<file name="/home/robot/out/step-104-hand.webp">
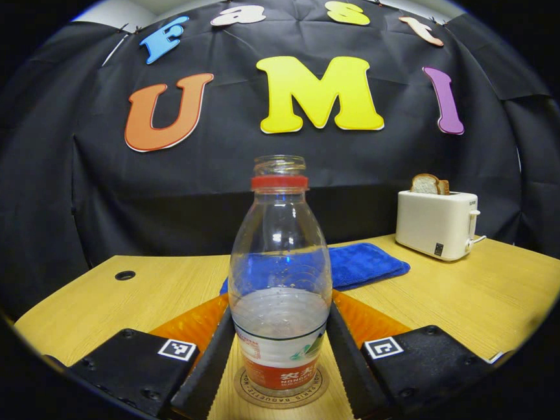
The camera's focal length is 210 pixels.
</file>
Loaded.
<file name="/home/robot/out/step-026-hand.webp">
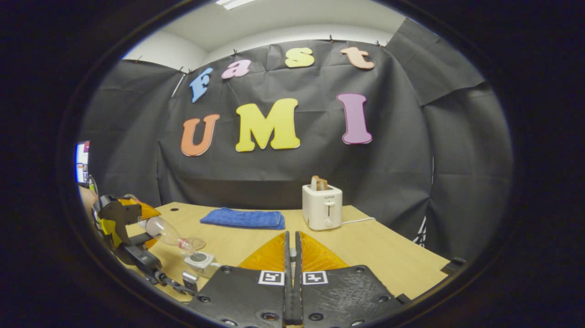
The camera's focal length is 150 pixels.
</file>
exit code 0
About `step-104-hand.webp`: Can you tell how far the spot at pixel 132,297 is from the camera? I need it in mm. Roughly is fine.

268 mm

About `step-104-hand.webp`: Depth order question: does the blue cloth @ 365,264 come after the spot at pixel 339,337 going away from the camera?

yep

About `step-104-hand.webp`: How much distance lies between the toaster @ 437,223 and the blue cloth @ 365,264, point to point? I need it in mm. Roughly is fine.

196 mm

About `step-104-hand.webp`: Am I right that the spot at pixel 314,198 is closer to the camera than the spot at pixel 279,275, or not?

nope

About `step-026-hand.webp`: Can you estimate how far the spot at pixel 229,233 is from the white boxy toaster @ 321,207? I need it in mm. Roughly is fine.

367 mm

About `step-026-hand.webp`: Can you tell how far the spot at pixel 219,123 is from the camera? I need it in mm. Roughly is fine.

830 mm

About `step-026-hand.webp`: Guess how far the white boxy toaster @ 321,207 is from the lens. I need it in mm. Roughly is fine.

507 mm

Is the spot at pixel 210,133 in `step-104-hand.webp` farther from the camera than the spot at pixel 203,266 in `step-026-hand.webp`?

yep

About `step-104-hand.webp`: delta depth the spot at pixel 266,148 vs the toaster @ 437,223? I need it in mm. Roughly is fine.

141 mm

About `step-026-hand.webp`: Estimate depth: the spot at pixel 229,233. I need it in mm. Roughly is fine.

508 mm

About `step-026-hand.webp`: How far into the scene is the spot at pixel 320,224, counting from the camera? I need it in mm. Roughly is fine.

515 mm

